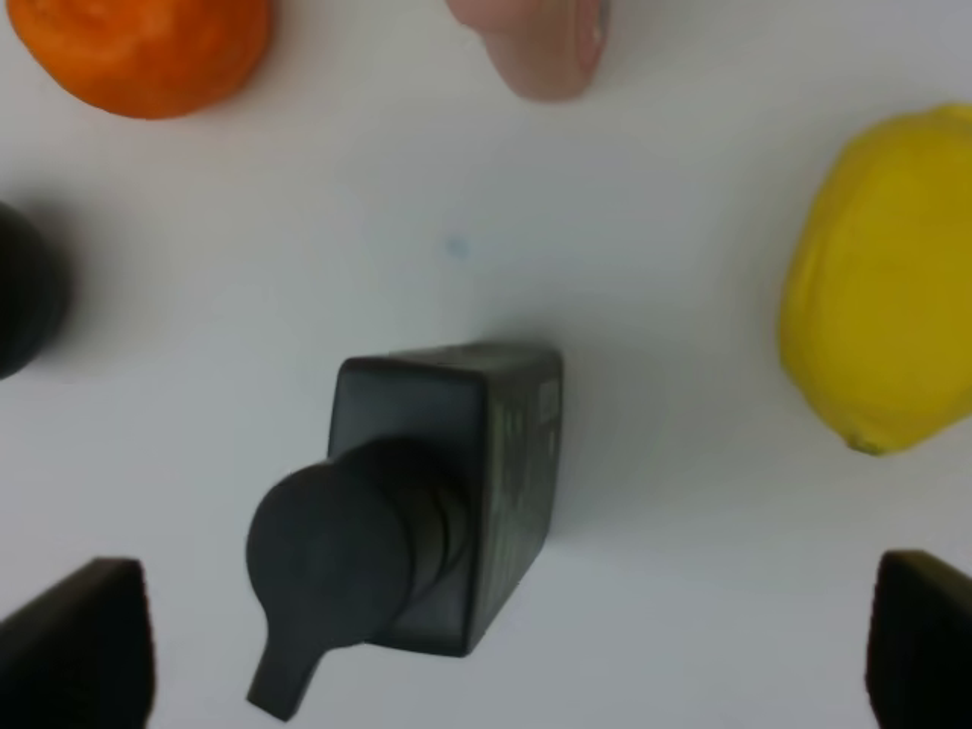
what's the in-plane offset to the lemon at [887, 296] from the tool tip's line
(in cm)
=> 9.3 centimetres to the right and 0.5 centimetres up, roughly.
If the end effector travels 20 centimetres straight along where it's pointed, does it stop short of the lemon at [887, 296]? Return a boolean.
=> False
